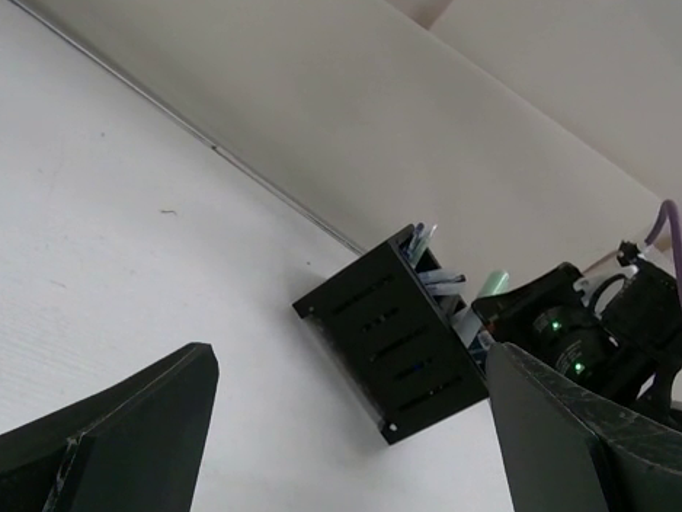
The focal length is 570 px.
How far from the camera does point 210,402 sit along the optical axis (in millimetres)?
146

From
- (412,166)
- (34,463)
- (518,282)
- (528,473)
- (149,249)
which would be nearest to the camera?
(34,463)

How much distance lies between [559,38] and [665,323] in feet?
1.355

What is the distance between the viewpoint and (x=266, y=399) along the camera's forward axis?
48.9 centimetres

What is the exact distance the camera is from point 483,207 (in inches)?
33.06

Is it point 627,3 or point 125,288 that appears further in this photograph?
point 627,3

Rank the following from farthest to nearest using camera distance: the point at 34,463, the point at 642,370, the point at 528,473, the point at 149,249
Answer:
the point at 149,249
the point at 642,370
the point at 528,473
the point at 34,463

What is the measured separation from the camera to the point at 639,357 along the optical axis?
1.234ft

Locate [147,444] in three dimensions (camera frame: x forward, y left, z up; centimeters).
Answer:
(10.4, 3.6, -3.5)

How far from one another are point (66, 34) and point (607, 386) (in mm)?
573

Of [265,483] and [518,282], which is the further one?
[518,282]

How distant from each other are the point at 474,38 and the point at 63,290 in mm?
499

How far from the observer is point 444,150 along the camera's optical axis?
756 millimetres

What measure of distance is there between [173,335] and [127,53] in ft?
1.096

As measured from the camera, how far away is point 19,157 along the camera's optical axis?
42.9 centimetres

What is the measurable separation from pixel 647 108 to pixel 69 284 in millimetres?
715

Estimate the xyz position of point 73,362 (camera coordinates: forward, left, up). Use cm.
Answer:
(36.6, 17.0, -6.8)

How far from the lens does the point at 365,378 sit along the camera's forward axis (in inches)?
23.40

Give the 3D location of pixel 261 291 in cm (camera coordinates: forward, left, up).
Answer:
(57.4, 7.9, -3.6)

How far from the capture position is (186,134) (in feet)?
2.068

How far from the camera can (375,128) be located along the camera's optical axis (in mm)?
719

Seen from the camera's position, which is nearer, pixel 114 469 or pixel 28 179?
pixel 114 469

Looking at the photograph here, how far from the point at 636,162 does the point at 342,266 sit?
45.3 centimetres
